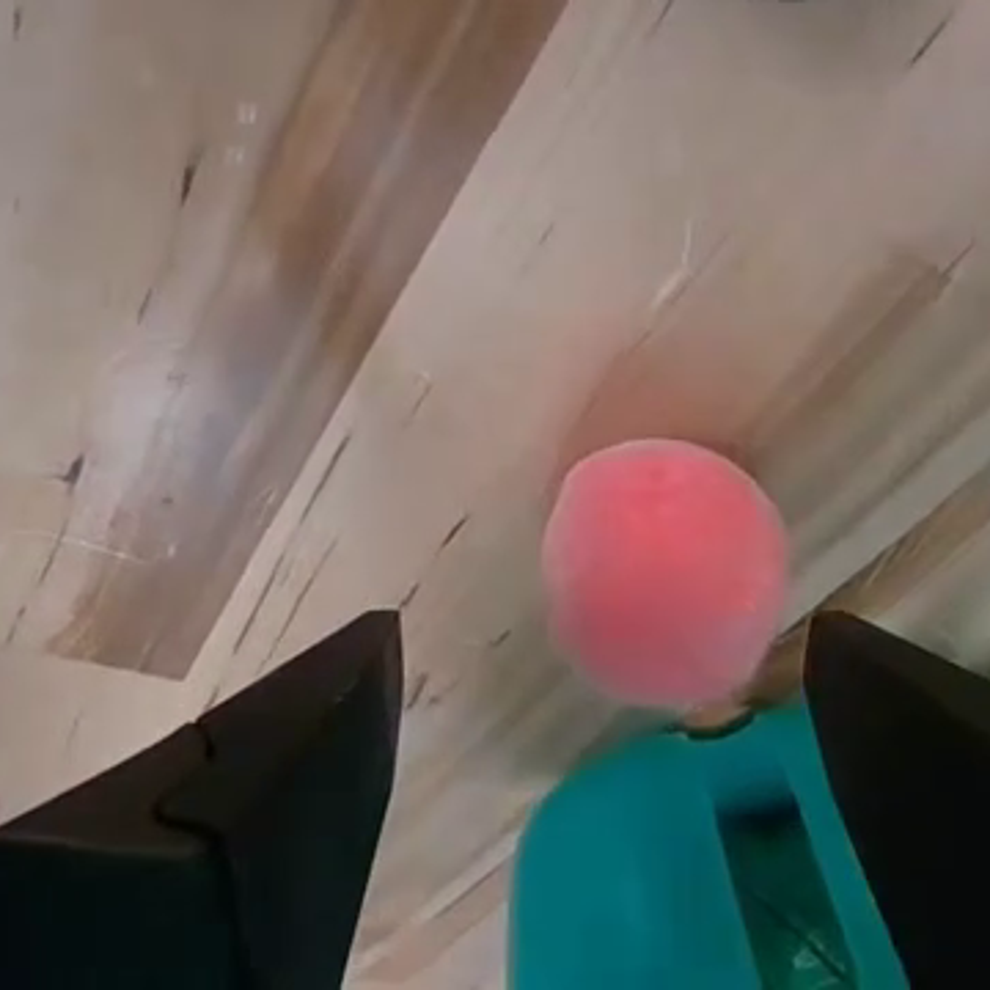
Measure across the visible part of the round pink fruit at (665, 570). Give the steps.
Physical size: about 3.4 cm
Endpoints: (665, 438), (665, 708)
Size in pixels = 708 - 438 = 270 px
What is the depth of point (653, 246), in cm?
9.7
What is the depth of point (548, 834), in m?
0.164
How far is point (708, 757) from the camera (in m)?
0.176
